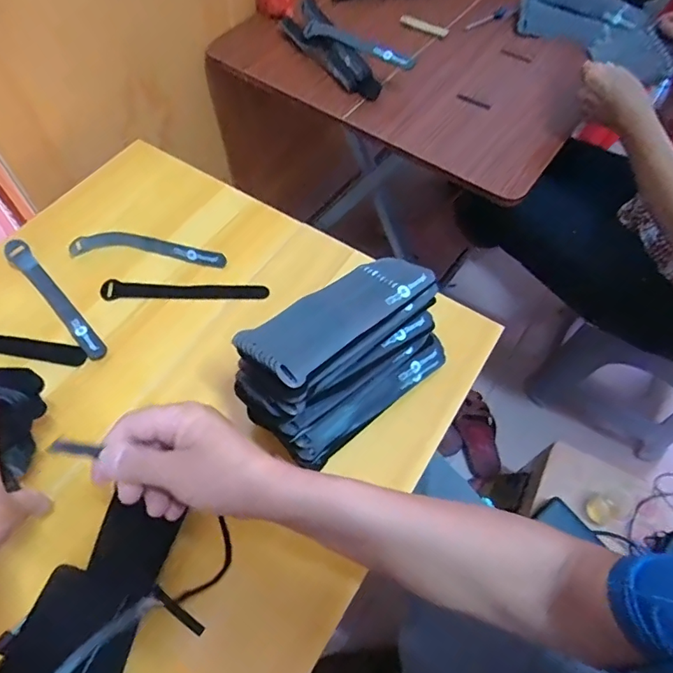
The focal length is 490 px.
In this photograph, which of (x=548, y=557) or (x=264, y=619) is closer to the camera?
(x=548, y=557)

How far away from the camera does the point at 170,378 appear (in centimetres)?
55.3

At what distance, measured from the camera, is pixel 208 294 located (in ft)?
1.973

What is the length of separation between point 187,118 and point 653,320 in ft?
2.710

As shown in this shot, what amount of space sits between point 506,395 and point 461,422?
0.462ft

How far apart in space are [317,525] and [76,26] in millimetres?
701

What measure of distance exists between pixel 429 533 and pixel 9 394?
1.207 ft

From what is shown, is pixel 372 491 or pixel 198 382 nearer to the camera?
pixel 372 491

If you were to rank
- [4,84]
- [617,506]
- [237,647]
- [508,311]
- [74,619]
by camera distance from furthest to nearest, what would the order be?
[508,311], [617,506], [4,84], [237,647], [74,619]

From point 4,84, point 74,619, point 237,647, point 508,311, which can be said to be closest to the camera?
point 74,619

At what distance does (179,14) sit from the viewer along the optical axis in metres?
0.782

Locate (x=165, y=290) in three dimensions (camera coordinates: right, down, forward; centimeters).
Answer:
(-20.7, -5.5, 60.5)

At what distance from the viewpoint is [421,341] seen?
518 millimetres

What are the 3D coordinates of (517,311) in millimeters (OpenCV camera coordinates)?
(481, -65, 1313)

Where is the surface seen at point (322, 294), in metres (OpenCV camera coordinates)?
(-0.013, -0.040, 0.480)

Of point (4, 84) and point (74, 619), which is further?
point (4, 84)

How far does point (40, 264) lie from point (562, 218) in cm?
75.7

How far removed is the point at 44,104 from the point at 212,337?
0.390m

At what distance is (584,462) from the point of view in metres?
0.769

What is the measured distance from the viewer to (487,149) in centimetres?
82.9

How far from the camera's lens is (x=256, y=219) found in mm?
688

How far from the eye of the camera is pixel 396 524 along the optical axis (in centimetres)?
34.6

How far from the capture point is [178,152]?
2.986ft
